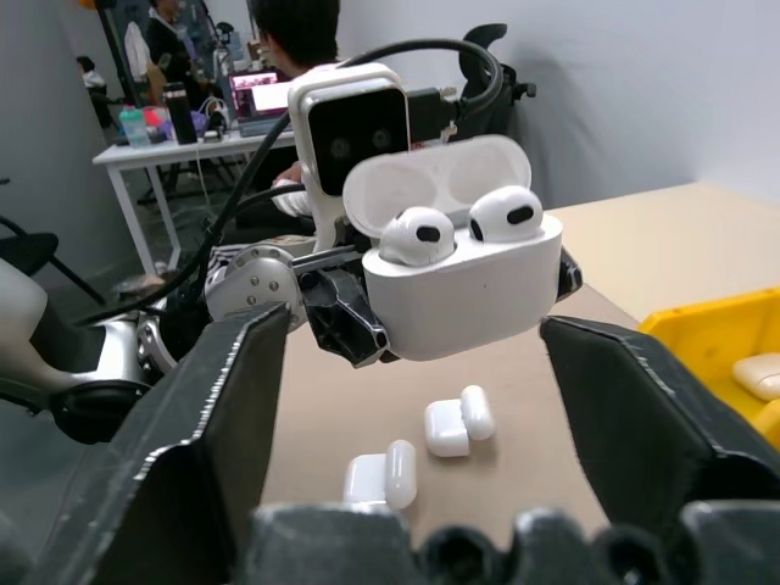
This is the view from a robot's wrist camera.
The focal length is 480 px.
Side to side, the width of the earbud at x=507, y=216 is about 1.9 cm.
